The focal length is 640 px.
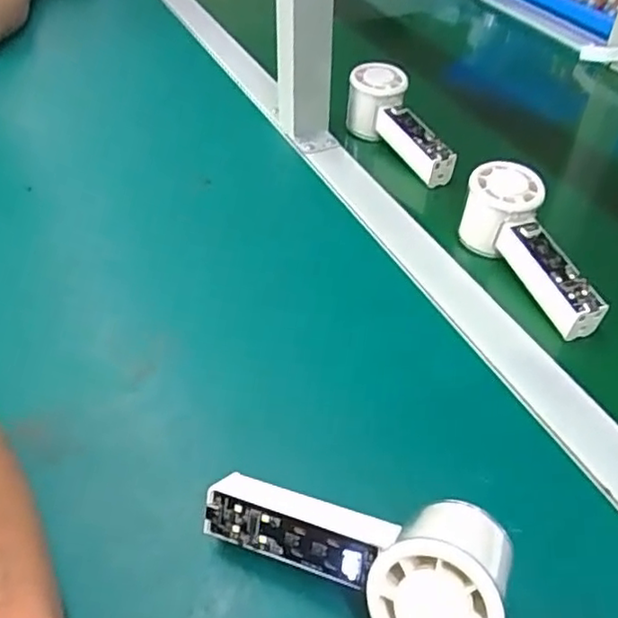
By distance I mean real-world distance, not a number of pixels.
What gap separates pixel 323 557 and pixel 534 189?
1.079 ft

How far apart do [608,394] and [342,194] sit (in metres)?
0.282

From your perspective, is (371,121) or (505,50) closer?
(371,121)

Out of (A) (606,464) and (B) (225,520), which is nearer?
(B) (225,520)

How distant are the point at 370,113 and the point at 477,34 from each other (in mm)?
607

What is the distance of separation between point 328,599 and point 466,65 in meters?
1.041

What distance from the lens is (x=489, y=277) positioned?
0.531 meters

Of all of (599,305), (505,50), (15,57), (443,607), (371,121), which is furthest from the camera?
(505,50)

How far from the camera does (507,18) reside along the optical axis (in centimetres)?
100.7

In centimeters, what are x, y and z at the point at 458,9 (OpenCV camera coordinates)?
(26.2, -52.4, 111.7)

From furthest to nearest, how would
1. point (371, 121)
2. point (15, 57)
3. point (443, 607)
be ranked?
point (15, 57)
point (371, 121)
point (443, 607)

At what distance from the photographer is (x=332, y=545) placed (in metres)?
0.303

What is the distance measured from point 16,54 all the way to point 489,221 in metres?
0.681

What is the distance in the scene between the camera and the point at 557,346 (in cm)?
47.2

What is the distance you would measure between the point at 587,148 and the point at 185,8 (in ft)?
2.046

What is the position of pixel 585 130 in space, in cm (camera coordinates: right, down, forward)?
(38.0, -24.5, 87.8)

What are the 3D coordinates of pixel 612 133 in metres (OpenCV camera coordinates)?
(0.394, -0.228, 0.830)

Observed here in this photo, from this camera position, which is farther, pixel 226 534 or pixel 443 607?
pixel 226 534

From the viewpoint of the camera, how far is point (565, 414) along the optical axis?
40.3 cm

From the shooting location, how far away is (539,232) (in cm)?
48.4

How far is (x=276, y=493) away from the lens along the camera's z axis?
0.339 metres

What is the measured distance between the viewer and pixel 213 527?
0.328 m

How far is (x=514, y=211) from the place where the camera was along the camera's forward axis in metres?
0.486
